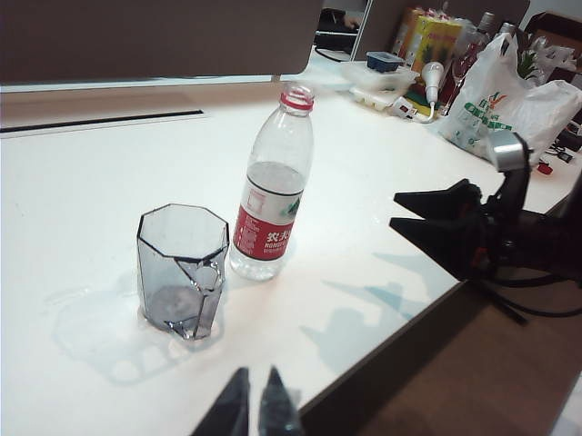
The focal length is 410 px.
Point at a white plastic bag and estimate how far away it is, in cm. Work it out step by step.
Position in the image: (496, 100)
Edge pixels: (466, 78), (550, 143)
Apparent span = √((550 − 466)² + (143 − 78)²) = 106 px
Actual span ≈ 25.3 cm
Distance = focal length × actual span / apparent span = 410 × 25.3 / 106 = 97.9 cm
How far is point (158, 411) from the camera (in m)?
0.336
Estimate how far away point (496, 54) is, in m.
0.990
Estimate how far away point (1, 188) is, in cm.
50.0
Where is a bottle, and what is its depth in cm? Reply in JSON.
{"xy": [279, 159], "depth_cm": 39.9}
